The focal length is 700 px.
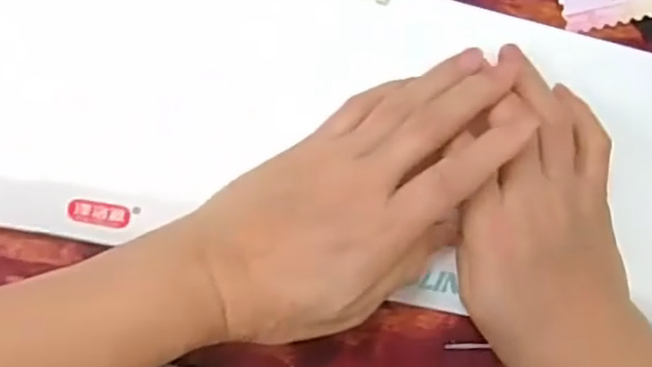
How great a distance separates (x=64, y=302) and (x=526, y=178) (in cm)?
20.1

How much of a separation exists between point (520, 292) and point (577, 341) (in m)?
0.033

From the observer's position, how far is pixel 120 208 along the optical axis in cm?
34.2

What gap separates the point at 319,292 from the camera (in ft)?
0.992

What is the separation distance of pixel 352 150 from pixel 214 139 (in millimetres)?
76

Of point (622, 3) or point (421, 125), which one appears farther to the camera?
point (622, 3)

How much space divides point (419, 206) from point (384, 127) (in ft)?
0.133

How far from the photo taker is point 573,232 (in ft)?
1.037

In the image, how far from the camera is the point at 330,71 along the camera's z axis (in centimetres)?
35.3

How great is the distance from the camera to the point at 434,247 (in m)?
0.324

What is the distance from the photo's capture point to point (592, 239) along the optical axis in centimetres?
32.0

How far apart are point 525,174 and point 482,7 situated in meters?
0.095

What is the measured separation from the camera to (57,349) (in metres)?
0.283

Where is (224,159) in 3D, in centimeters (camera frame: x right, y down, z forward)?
(-4.8, -1.2, 35.0)

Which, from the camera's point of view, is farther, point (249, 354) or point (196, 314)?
point (249, 354)

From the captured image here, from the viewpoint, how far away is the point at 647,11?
353mm

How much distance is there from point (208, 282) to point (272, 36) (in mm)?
127

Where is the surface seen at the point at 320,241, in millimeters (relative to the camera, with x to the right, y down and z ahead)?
(-2, 24, 304)

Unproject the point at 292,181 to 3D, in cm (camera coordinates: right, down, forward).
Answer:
(-1.4, -0.1, 31.7)

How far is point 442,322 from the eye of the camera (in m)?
0.360
